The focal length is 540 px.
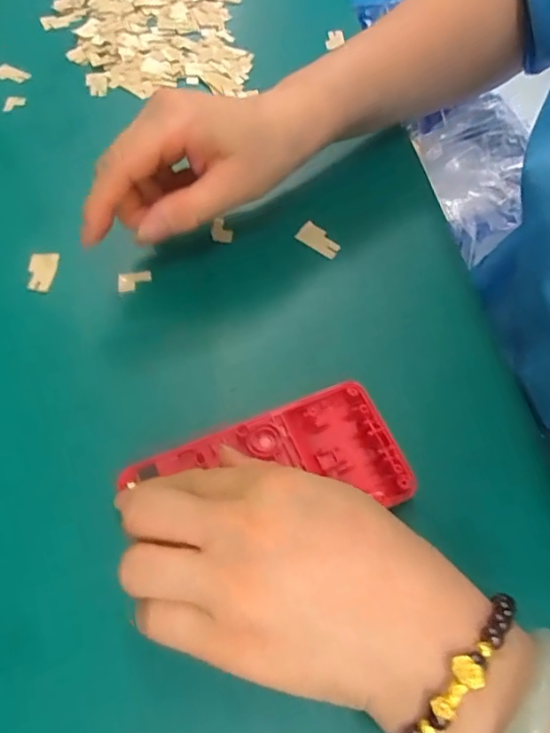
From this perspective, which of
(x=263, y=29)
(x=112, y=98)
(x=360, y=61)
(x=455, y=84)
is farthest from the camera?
(x=263, y=29)

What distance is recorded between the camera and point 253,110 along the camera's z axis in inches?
10.65

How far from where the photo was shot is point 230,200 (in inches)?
10.82

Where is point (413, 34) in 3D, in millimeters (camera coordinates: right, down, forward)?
(82, -196, 318)

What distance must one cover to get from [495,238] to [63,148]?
1.327 ft

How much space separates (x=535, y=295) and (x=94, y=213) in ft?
0.702

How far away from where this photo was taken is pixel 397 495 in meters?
0.237

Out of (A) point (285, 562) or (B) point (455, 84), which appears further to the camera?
(B) point (455, 84)

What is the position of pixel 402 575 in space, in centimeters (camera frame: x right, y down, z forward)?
(4.1, 6.8, 17.6)

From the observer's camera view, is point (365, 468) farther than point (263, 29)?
No

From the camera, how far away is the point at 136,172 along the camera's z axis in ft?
0.832

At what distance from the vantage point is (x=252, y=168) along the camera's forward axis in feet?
0.899

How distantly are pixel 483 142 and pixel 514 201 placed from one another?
0.420 ft

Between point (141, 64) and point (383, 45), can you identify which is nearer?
point (383, 45)

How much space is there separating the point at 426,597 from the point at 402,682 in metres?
0.026

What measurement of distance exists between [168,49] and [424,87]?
0.687 ft

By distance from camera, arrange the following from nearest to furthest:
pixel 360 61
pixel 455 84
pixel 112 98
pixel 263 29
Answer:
pixel 360 61 → pixel 455 84 → pixel 112 98 → pixel 263 29

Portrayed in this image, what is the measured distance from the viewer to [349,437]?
0.257 m

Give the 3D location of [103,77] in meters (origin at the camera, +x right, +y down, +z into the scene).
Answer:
(-0.128, -0.216, 0.403)

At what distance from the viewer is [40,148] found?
0.369m

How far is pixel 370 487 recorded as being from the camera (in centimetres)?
24.1

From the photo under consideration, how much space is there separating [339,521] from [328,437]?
7.5cm

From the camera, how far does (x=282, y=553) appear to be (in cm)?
17.4
